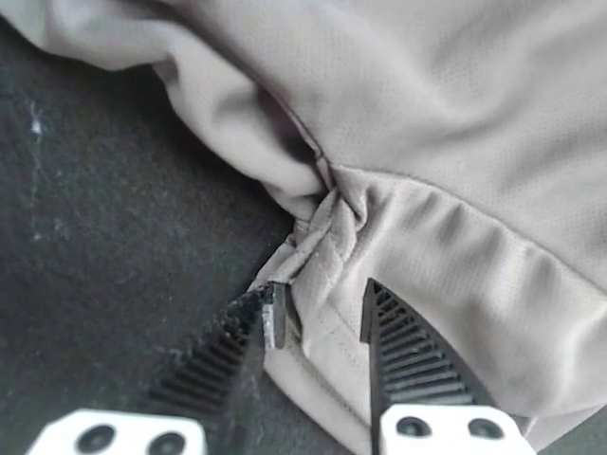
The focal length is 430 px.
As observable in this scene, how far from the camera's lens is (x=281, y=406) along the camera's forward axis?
0.174 metres

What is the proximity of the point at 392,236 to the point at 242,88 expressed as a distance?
2.72 inches

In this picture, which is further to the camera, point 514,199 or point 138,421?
point 514,199

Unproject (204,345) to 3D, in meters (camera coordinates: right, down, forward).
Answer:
(-0.022, 0.029, 0.100)

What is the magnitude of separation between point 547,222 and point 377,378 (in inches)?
3.72

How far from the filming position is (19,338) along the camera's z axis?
167 millimetres

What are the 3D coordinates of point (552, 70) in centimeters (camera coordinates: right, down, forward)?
(8.3, -5.0, 14.1)

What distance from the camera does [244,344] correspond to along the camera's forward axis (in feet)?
0.343

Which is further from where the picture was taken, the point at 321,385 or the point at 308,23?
the point at 321,385

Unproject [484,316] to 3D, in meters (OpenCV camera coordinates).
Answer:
(0.064, 0.033, 0.151)

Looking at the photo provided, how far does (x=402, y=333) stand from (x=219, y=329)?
45 mm

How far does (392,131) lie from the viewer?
136 mm

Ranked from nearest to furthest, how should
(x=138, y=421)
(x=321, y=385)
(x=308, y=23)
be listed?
1. (x=138, y=421)
2. (x=308, y=23)
3. (x=321, y=385)

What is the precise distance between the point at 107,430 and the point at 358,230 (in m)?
0.093

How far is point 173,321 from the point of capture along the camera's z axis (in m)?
0.169

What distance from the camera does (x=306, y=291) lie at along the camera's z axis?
0.475ft

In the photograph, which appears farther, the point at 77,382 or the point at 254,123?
the point at 77,382

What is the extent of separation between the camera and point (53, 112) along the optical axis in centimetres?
14.8

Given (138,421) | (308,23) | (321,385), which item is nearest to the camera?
(138,421)

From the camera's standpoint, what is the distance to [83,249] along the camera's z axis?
16.0 centimetres

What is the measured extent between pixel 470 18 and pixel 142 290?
0.484 feet

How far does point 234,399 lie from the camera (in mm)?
88

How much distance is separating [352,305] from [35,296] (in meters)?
0.119
